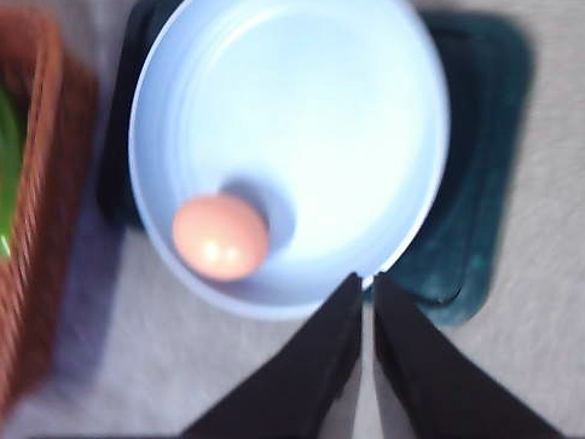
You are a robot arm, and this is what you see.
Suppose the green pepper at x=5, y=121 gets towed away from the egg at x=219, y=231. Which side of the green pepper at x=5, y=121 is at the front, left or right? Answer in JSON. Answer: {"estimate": "left"}
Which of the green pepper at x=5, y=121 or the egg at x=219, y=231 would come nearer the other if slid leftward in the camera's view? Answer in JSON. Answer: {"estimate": "the egg"}
